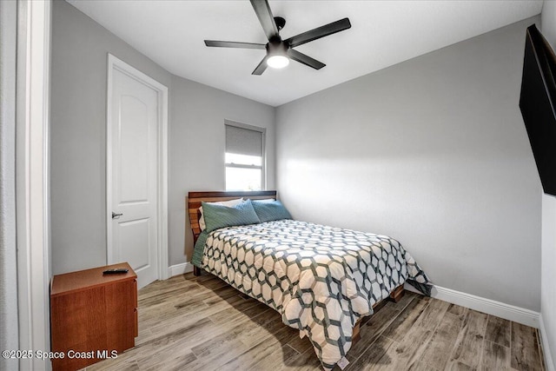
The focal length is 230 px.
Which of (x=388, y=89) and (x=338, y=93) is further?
(x=338, y=93)

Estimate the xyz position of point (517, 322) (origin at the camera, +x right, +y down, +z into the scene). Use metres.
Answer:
(2.13, 1.22, 2.03)

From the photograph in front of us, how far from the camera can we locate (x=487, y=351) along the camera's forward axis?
169 cm

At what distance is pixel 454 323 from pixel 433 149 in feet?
5.59

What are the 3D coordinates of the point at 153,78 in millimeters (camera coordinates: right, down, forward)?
(-1481, -1270, 2713)

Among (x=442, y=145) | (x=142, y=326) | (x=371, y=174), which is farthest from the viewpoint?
(x=371, y=174)

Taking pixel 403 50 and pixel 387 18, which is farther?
pixel 403 50

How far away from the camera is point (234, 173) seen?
3.83m

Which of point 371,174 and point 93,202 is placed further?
point 371,174

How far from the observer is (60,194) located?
5.87 feet

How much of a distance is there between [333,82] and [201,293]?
129 inches

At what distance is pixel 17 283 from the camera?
971 mm

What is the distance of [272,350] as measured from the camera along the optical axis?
169 centimetres

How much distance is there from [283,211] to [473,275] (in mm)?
2434

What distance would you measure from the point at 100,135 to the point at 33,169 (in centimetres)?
121

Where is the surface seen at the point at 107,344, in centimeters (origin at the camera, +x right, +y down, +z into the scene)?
(-119, 111, 159)

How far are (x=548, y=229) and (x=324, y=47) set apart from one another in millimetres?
2451

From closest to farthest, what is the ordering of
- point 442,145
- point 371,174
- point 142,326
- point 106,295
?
1. point 106,295
2. point 142,326
3. point 442,145
4. point 371,174

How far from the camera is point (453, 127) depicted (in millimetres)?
2387

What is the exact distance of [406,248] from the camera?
8.82 feet

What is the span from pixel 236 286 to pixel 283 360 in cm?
88

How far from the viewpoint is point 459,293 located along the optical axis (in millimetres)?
2348

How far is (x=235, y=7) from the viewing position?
74.0 inches
